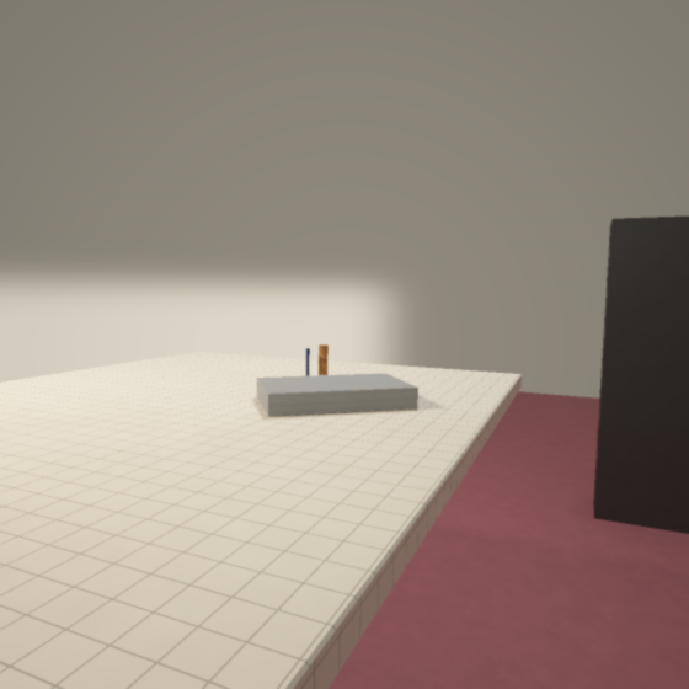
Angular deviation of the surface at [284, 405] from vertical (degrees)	0 degrees
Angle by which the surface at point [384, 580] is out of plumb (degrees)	0 degrees
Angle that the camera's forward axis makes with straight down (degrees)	84 degrees
